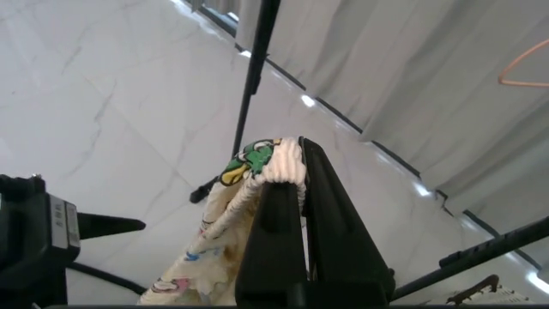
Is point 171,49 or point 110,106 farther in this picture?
point 171,49

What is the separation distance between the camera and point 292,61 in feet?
5.345

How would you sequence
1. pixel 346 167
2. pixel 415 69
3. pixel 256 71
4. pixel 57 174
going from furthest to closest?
pixel 346 167 → pixel 415 69 → pixel 57 174 → pixel 256 71

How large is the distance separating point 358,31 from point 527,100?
724 mm

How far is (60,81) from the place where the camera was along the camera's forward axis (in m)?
1.245

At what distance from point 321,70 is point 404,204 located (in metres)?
0.803

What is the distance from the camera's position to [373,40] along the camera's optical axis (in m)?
1.281

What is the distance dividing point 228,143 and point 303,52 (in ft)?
2.265

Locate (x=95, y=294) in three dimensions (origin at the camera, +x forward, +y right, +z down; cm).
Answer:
(80.1, -51.5, 40.8)

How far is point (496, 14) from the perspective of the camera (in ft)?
3.140

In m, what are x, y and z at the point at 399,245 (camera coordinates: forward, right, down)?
(1.185, 0.548, 0.391)

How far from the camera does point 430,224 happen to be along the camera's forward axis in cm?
129.1

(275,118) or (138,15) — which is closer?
(275,118)

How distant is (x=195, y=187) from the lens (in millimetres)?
1110

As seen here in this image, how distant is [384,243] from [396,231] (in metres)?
0.098

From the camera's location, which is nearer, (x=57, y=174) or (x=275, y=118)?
(x=57, y=174)

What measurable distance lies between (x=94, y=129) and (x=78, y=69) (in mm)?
394

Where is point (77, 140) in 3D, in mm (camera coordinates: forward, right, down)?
(1092, -771, -58)

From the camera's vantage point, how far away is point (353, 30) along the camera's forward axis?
51.64 inches

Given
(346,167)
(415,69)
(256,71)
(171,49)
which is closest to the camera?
(256,71)

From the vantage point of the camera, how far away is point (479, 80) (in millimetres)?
1095

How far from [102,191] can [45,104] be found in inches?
20.14

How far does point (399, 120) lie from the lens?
1.389 meters
